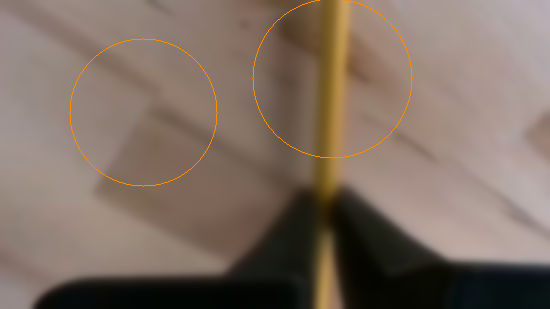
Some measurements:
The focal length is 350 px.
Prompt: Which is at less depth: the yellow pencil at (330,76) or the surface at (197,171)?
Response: the yellow pencil at (330,76)

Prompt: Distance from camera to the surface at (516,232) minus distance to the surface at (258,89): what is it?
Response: 3.0 cm

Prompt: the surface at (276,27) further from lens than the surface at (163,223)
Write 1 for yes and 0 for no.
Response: 0

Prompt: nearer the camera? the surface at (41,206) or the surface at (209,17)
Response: the surface at (209,17)

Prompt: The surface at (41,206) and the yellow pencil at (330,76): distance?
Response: 10.1 cm

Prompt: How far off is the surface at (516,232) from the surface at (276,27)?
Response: 12.1 cm

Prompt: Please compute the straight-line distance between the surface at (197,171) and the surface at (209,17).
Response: 4.7 cm

